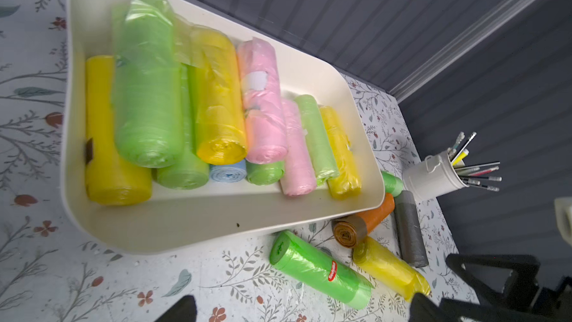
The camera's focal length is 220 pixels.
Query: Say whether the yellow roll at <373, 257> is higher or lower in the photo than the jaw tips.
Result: Higher
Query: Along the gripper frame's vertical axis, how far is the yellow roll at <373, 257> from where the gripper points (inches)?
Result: Down 6.2 in
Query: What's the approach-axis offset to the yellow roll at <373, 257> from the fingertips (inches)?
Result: 7.3 in
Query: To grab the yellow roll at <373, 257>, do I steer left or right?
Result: Right
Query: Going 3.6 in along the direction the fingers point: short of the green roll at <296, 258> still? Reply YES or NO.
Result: YES
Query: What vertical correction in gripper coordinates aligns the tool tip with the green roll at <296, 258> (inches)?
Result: Down 3.9 in
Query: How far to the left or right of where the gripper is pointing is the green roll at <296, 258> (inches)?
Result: Left 0.2 in
